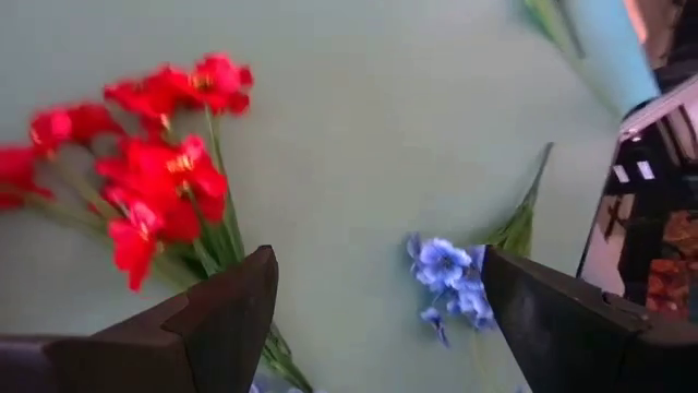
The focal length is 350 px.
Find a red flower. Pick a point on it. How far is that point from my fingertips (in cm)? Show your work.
Where the fingertips would meet: pixel (384, 261), depth ≈ 11.0 cm
Red flower: pixel (51, 123), depth ≈ 16.4 cm
Ahead = object depth − fingertip depth = 16.4 − 11.0 = 5.4 cm
Right of the fingertips ≈ -15.1 cm
Down from the fingertips ≈ -5.5 cm
Straight-line distance = √(ahead² + right² + down²) = √(5.4² + (-15.1)² + (-5.5)²) = 17.0 cm
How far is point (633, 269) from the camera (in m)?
1.786
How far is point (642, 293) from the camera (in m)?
1.594
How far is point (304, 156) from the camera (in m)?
0.241
